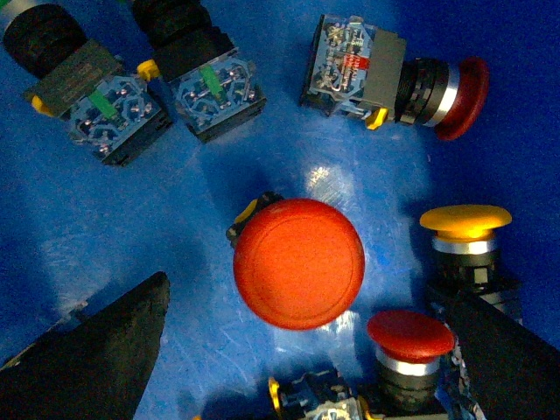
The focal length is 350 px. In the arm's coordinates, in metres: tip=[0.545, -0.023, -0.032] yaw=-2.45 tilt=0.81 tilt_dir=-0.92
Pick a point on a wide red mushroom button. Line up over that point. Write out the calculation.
Wide red mushroom button: pixel (298, 262)
Where the gripper would land: (310, 287)
Error right in the picture ~ -0.004 m
Error up in the picture ~ 0.006 m
Picture right, in the arm's axes = (cos(yaw), sin(yaw)) = (cos(-2.45), sin(-2.45)) = (-0.770, -0.638)
Picture up, in the arm's axes = (-sin(yaw), cos(yaw)) = (0.638, -0.770)
Move = error right * picture right + error up * picture up = -0.004 * (-0.770, -0.638) + 0.006 * (0.638, -0.770) = (0.007, -0.002) m
Target = tip + move = (0.545, -0.023) + (0.007, -0.002) = (0.552, -0.025) m
Distance to move = sqrt(0.007**2 + (-0.002)**2) = 0.007 m
Lined up to begin with (within 0.02 m)? 0.007 < 0.02, so yes
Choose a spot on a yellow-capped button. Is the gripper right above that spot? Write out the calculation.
Yellow-capped button: pixel (465, 223)
Where the gripper would land: (310, 287)
Error right in the picture ~ 0.074 m
Error up in the picture ~ 0.032 m
Picture right, in the arm's axes = (cos(yaw), sin(yaw)) = (cos(-2.45), sin(-2.45)) = (-0.770, -0.638)
Picture up, in the arm's axes = (-sin(yaw), cos(yaw)) = (0.638, -0.770)
Move = error right * picture right + error up * picture up = 0.074 * (-0.770, -0.638) + 0.032 * (0.638, -0.770) = (-0.037, -0.072) m
Target = tip + move = (0.545, -0.023) + (-0.037, -0.072) = (0.508, -0.095) m
Distance to move = sqrt((-0.037)**2 + (-0.072)**2) = 0.081 m
Lined up (within 0.02 m)? 0.081 >= 0.02, so no
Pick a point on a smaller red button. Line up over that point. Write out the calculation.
Smaller red button: pixel (409, 337)
Where the gripper would land: (310, 287)
Error right in the picture ~ 0.053 m
Error up in the picture ~ -0.016 m
Picture right, in the arm's axes = (cos(yaw), sin(yaw)) = (cos(-2.45), sin(-2.45)) = (-0.770, -0.638)
Picture up, in the arm's axes = (-sin(yaw), cos(yaw)) = (0.638, -0.770)
Move = error right * picture right + error up * picture up = 0.053 * (-0.770, -0.638) + (-0.016) * (0.638, -0.770) = (-0.051, -0.021) m
Target = tip + move = (0.545, -0.023) + (-0.051, -0.021) = (0.494, -0.044) m
Distance to move = sqrt((-0.051)**2 + (-0.021)**2) = 0.055 m
Lined up to begin with (within 0.02 m)? 0.055 >= 0.02, so no
